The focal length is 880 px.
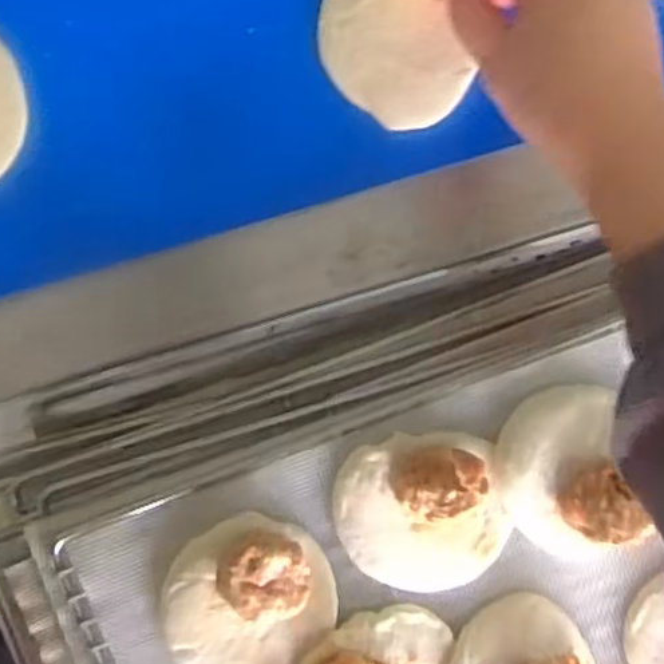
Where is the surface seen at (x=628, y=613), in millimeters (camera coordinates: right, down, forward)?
(151, 144, 469)

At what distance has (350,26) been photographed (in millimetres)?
446

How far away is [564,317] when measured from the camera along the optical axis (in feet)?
1.505

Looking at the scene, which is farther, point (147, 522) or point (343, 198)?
point (343, 198)

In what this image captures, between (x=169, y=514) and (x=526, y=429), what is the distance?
7.02 inches

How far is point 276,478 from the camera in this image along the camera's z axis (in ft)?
1.388

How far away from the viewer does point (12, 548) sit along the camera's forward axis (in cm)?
41.8

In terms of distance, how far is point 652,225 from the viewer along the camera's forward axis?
361 mm

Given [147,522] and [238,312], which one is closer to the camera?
[147,522]

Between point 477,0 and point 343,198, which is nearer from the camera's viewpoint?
point 477,0

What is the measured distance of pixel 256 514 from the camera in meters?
0.418

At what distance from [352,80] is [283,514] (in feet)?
0.722

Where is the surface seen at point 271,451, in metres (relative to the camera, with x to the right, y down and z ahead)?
(-0.031, 0.059, 0.433)

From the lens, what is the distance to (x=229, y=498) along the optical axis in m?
0.418

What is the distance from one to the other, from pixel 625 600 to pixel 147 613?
243 mm

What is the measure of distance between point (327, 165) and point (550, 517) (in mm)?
212

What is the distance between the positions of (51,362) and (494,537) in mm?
250

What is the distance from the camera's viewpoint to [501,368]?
44.2 cm

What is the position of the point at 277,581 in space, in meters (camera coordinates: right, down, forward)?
(-0.025, 0.112, 0.395)

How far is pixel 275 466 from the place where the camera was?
425 mm
